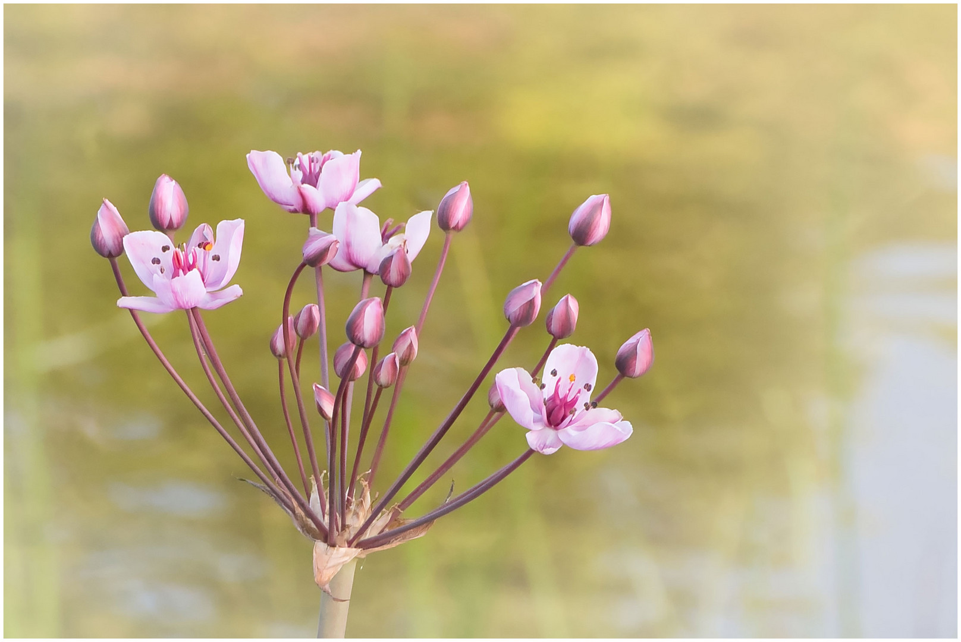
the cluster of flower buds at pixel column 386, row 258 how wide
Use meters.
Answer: Approximately 0.104m
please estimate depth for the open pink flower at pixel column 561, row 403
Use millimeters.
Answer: Approximately 190mm
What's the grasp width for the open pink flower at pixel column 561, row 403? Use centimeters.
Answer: Approximately 2.5cm
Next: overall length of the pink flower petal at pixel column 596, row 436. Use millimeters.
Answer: Approximately 12mm
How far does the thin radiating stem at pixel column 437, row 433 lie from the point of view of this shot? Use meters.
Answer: Approximately 0.182m
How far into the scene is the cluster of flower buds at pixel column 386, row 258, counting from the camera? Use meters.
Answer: Approximately 0.186m
